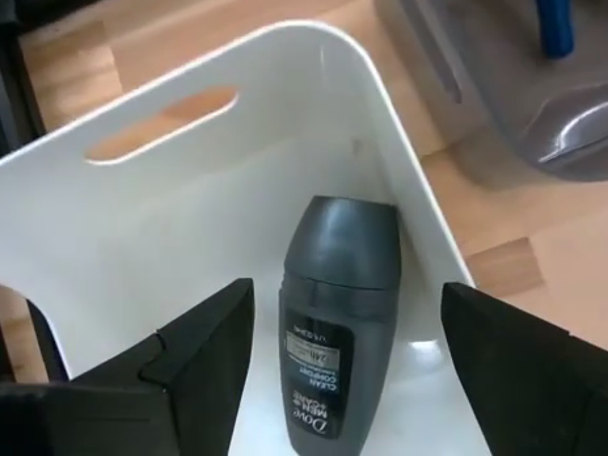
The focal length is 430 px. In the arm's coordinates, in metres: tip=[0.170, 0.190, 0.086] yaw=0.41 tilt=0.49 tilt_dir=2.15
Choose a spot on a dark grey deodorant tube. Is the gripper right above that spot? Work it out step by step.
Dark grey deodorant tube: at (340, 287)
Going straight down, the gripper lands at: (349, 294)
Offset right in the picture ≈ -0.003 m
Offset up in the picture ≈ 0.003 m
Picture right, in the arm's axes = (cos(yaw), sin(yaw)) = (cos(0.41), sin(0.41)) = (0.917, 0.399)
Picture up, in the arm's axes = (-sin(yaw), cos(yaw)) = (-0.399, 0.917)
Move = offset right × picture right + offset up × picture up = -0.003 × (0.917, 0.399) + 0.003 × (-0.399, 0.917) = (-0.004, 0.002) m
Goal = tip + move = (0.170, 0.190) + (-0.004, 0.002) = (0.166, 0.192) m
Length of the move = √((-0.004)² + 0.002²) = 0.004 m
Lined up (within 0.02 m)? 0.004 < 0.02, so yes
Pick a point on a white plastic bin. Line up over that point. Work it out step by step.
White plastic bin: at (118, 237)
Going straight down, the gripper lands at: (349, 294)
Offset right in the picture ≈ -0.107 m
Offset up in the picture ≈ 0.025 m
Picture right, in the arm's axes = (cos(yaw), sin(yaw)) = (cos(0.41), sin(0.41)) = (0.917, 0.399)
Picture up, in the arm's axes = (-sin(yaw), cos(yaw)) = (-0.399, 0.917)
Move = offset right × picture right + offset up × picture up = -0.107 × (0.917, 0.399) + 0.025 × (-0.399, 0.917) = (-0.108, -0.020) m
Goal = tip + move = (0.170, 0.190) + (-0.108, -0.020) = (0.062, 0.170) m
Length of the move = √((-0.108)² + (-0.020)²) = 0.110 m
Lined up before the move (within 0.02 m)? 0.110 ≥ 0.02, so no
